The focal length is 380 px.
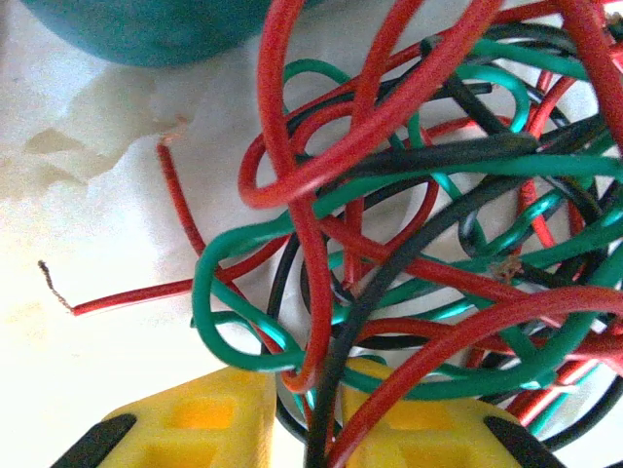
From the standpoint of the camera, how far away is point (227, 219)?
0.355 ft

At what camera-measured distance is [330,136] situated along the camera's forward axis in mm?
117

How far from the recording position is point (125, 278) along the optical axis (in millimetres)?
102

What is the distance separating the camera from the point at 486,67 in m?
0.09

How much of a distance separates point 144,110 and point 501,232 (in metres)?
0.11

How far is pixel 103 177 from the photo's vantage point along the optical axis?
10.7 centimetres

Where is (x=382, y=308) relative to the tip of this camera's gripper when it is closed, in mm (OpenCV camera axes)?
(21, -14, 13)

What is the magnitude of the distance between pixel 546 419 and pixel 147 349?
0.11 m

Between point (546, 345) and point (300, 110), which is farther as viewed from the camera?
point (300, 110)

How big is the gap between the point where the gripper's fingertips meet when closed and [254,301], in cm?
2.5

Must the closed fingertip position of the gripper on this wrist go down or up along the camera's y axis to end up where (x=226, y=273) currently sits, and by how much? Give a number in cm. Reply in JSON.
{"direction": "up", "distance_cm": 2.5}

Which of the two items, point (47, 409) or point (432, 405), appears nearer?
point (432, 405)

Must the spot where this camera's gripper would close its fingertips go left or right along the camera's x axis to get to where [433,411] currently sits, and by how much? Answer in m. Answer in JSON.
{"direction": "right", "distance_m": 0.022}

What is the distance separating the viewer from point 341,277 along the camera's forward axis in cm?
9.5

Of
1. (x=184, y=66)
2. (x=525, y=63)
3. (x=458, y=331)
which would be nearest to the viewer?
(x=458, y=331)

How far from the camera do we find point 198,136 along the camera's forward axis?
0.11m

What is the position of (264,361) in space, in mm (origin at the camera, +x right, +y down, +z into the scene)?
(-8, 24, 74)

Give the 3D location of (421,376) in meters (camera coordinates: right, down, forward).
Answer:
(0.018, 0.022, 0.060)

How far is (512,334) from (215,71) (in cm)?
10.6

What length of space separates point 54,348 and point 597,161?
123 mm

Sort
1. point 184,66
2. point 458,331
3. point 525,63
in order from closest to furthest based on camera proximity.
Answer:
1. point 458,331
2. point 525,63
3. point 184,66

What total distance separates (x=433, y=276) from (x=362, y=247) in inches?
0.52

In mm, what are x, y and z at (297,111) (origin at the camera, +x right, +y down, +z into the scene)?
(-2, -34, 103)

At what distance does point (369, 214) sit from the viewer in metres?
0.11

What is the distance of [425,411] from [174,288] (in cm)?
6.8

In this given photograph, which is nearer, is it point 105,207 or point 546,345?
point 546,345

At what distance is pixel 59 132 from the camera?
0.357ft
